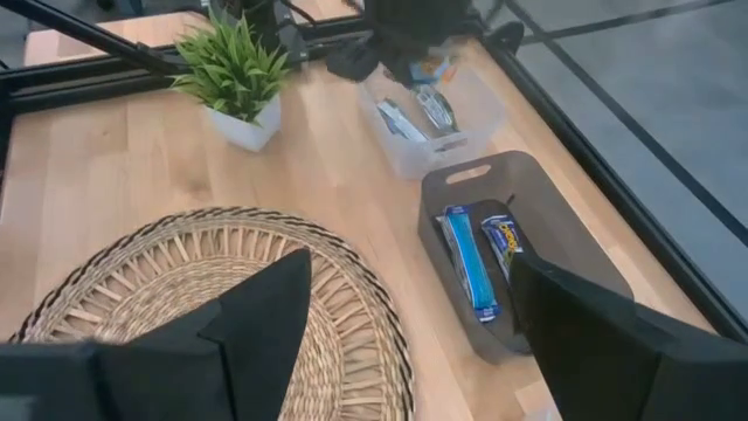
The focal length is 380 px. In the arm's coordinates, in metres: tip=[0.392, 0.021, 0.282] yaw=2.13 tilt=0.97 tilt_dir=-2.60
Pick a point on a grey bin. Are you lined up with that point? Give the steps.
Grey bin: pixel (516, 183)
Spot straight below the gripper: (375, 410)
Offset right in the image ≈ 0.166 m
Offset up in the image ≈ 0.236 m
Image right, in the arm's axes = (cos(yaw), sin(yaw)) = (cos(2.13), sin(2.13)) = (-0.531, 0.848)
Image up, in the arm's axes = (-sin(yaw), cos(yaw)) = (-0.848, -0.531)
Move = offset right × image right + offset up × image up = 0.166 × (-0.531, 0.848) + 0.236 × (-0.848, -0.531) = (-0.288, 0.015) m
Goal = tip + move = (0.392, 0.021) + (-0.288, 0.015) = (0.104, 0.036) m
Length of the move = √((-0.288)² + 0.015²) = 0.288 m
Lined up (within 0.02 m)? 0.288 ≥ 0.02, so no
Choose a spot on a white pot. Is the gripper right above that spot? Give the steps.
White pot: pixel (248, 135)
Spot straight below the gripper: (375, 410)
Offset right in the image ≈ -0.157 m
Offset up in the image ≈ 0.293 m
Image right, in the arm's axes = (cos(yaw), sin(yaw)) = (cos(2.13), sin(2.13)) = (-0.531, 0.848)
Image up, in the arm's axes = (-sin(yaw), cos(yaw)) = (-0.848, -0.531)
Move = offset right × image right + offset up × image up = -0.157 × (-0.531, 0.848) + 0.293 × (-0.848, -0.531) = (-0.165, -0.289) m
Goal = tip + move = (0.392, 0.021) + (-0.165, -0.289) = (0.227, -0.268) m
Length of the move = √((-0.165)² + (-0.289)²) = 0.333 m
Lined up (within 0.02 m)? 0.333 ≥ 0.02, so no
